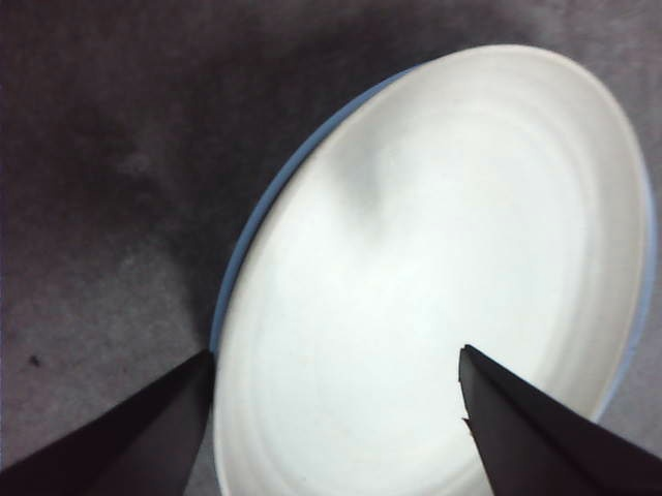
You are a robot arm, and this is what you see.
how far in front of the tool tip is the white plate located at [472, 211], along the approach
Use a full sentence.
Measured along the approach axis, the fingertips are short of the white plate located at [472, 211] by 77 mm.

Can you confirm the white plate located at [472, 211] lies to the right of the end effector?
yes

